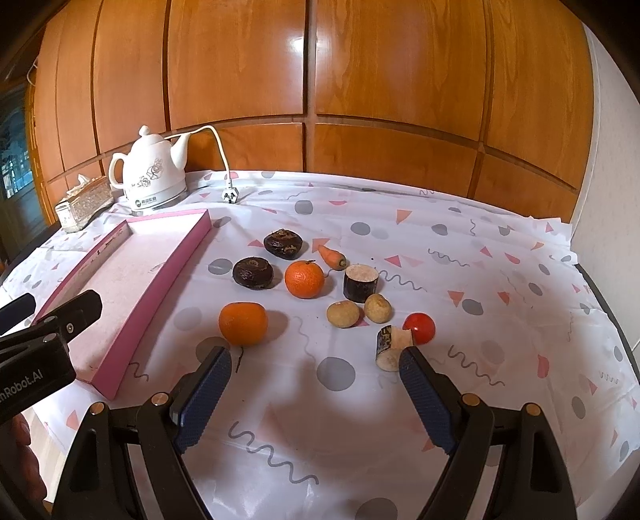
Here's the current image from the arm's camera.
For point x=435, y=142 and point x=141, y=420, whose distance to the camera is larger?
point x=435, y=142
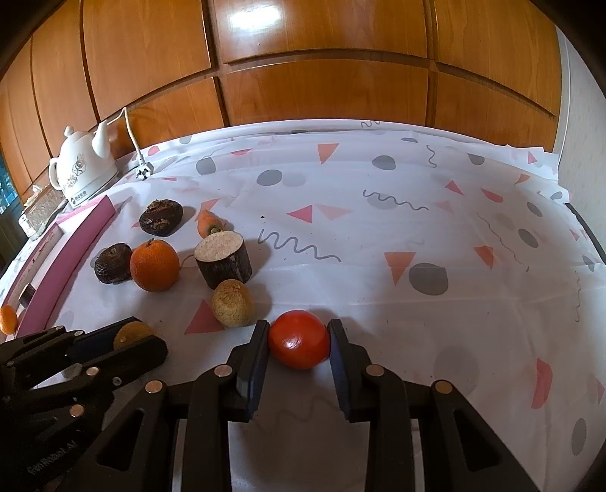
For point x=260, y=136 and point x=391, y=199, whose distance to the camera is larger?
point x=260, y=136
